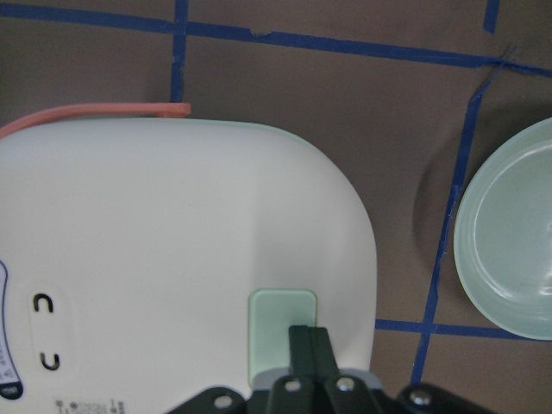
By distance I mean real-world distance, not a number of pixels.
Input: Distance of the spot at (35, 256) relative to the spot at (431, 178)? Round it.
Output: 29 cm
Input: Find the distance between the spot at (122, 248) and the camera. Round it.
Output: 16 cm
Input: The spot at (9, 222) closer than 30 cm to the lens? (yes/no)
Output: Yes
